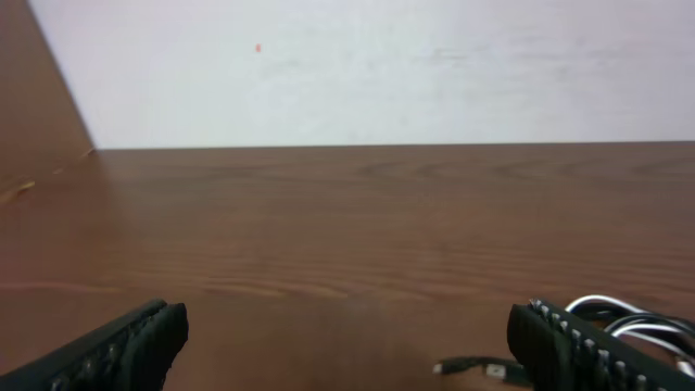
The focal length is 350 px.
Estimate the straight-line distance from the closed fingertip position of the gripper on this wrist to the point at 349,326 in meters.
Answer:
0.211

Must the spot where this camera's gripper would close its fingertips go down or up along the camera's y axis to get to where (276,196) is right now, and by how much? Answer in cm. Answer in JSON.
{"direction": "up", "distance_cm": 3.4}

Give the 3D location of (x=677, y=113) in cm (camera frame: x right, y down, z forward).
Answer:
(52.0, -13.1, 55.5)

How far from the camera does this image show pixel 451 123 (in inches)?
23.15

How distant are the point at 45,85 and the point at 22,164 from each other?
0.439 ft

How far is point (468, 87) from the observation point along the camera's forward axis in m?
0.556

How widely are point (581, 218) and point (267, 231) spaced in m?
0.362

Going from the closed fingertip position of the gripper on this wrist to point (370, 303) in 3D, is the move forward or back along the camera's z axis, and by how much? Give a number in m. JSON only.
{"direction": "forward", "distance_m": 0.217}

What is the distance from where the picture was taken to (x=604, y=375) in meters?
0.067

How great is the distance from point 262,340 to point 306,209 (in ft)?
0.634

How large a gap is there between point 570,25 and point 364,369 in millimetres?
541

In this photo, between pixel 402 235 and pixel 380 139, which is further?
pixel 380 139

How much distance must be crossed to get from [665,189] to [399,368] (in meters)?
0.435

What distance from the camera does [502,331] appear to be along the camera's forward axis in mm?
280

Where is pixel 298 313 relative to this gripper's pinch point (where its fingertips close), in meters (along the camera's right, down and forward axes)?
(-0.044, 0.068, 0.211)

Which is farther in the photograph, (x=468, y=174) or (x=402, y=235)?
(x=468, y=174)

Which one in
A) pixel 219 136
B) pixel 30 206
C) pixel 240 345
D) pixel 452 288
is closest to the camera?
pixel 240 345

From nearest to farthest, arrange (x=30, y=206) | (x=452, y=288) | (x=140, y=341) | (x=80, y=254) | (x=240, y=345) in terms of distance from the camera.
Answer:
1. (x=140, y=341)
2. (x=240, y=345)
3. (x=452, y=288)
4. (x=80, y=254)
5. (x=30, y=206)

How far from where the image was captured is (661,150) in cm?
54.2

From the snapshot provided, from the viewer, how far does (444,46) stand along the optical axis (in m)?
0.528

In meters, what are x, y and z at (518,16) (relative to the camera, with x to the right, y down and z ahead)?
(0.242, -0.257, 0.502)

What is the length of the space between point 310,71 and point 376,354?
1.445 feet

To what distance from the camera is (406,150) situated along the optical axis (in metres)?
0.590

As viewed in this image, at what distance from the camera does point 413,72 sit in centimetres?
55.0

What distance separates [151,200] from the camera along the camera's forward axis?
488mm

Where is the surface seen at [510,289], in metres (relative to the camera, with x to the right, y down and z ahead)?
(0.146, 0.085, 0.318)
